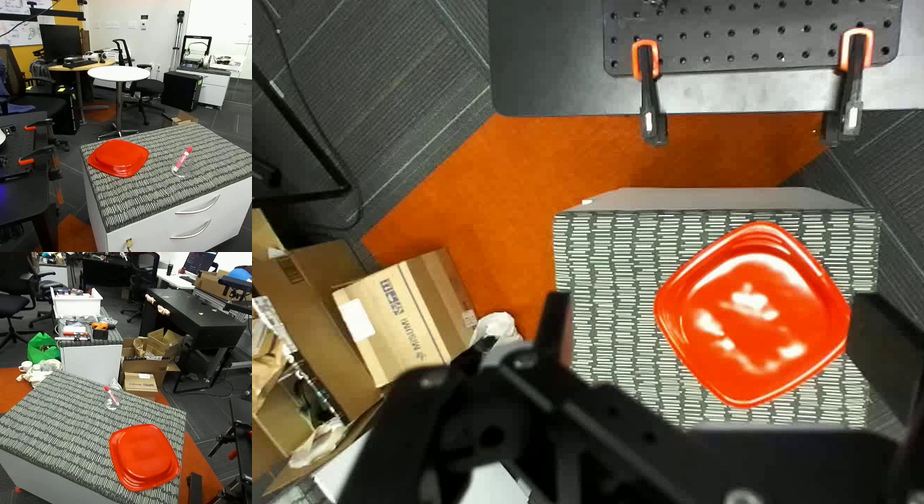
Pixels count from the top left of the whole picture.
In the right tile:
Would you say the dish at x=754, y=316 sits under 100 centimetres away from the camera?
Yep

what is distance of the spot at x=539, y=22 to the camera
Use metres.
0.659 metres

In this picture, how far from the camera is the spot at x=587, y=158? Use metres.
1.513 metres

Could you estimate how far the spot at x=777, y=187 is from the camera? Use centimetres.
140.1 centimetres

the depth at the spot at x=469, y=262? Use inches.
65.2 inches

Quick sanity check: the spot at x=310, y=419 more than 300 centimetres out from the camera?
Nope

